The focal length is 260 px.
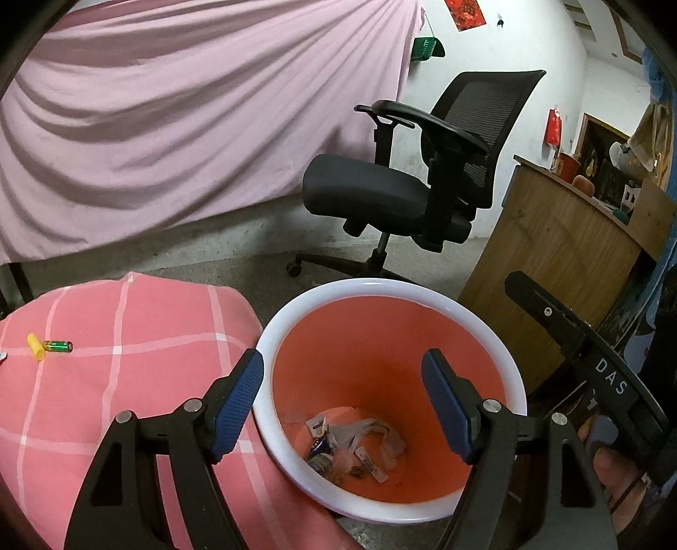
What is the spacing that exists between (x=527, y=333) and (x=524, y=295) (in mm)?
590

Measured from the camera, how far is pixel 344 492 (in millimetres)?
135

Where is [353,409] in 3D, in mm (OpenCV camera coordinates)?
(26, 239, 463)

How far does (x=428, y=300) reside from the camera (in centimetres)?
32.8

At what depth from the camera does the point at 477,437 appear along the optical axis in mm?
60

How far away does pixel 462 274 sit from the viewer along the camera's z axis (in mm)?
1395

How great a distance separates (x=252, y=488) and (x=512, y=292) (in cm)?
20.0

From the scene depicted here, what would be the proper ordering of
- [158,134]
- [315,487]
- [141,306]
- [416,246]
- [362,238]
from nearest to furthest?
[315,487] < [141,306] < [158,134] < [362,238] < [416,246]

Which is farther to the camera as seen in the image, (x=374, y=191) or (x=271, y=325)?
(x=374, y=191)

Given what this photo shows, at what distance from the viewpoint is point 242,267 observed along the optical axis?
1.069 m

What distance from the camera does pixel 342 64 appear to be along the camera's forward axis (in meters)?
0.698

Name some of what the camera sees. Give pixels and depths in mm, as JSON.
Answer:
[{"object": "pink checked cushion", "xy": [127, 381], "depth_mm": 143}, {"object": "wooden counter", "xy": [549, 262], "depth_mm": 489}, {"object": "white-rimmed orange plastic bin", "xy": [391, 397], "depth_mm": 408}]

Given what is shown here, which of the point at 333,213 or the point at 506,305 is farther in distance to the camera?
the point at 506,305

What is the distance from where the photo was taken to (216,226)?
3.170ft

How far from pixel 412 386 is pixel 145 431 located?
372 mm

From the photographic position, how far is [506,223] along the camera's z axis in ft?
1.894

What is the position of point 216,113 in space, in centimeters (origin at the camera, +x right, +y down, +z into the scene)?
(-40.6, -56.6, 64.3)

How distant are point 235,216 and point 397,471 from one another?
3.331 feet
